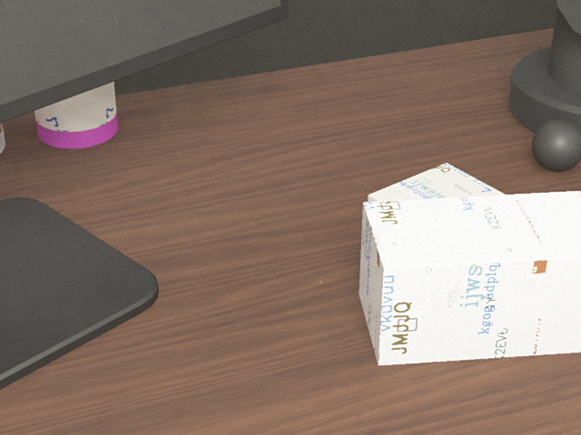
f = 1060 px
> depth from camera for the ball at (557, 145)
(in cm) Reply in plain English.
The depth is 78.4 cm.
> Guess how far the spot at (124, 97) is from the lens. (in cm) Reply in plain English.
92.0 cm.
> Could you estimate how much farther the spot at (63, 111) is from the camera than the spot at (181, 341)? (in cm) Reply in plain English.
Close to 19.0 cm.
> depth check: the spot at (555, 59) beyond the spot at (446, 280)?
Yes.
